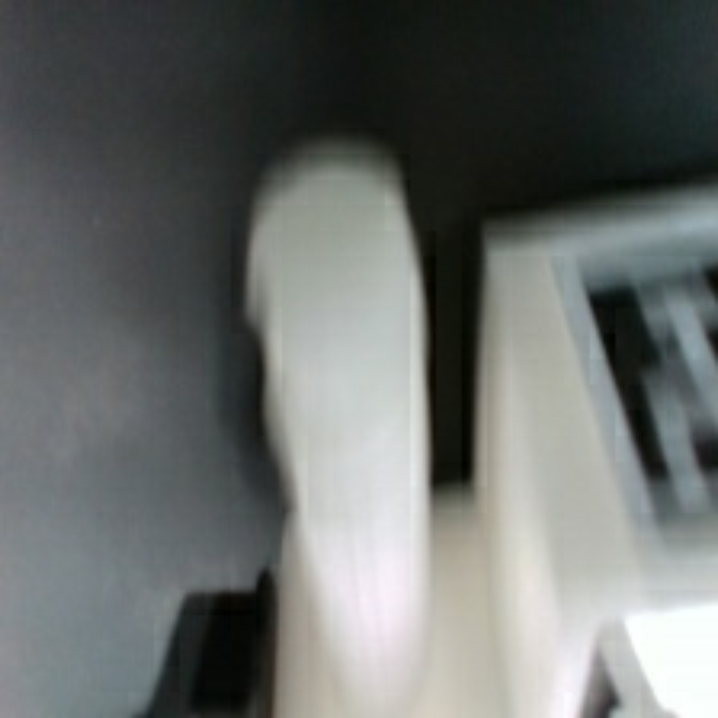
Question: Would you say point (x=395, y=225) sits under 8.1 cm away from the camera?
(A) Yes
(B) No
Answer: A

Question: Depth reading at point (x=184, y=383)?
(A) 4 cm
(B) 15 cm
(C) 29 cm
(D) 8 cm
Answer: D

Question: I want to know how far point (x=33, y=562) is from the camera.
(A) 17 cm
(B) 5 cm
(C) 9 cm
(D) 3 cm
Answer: C

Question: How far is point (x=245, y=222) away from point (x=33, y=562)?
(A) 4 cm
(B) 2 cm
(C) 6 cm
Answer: C

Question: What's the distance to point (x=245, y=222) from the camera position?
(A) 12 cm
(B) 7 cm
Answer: B

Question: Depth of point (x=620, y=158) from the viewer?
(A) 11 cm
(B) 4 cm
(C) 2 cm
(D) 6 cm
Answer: D

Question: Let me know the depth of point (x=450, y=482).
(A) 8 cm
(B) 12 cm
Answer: A

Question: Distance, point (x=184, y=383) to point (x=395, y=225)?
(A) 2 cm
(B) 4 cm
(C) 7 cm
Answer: B

